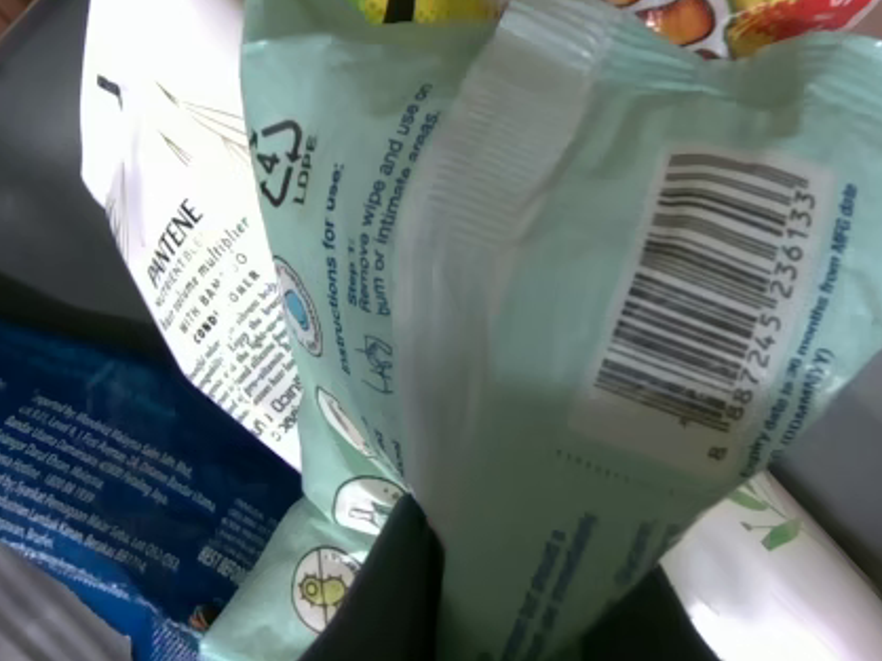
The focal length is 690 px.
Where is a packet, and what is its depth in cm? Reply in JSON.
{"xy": [684, 216], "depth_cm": 6.1}
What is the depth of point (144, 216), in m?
0.124
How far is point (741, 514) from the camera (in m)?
0.121
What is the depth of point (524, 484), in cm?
6.4
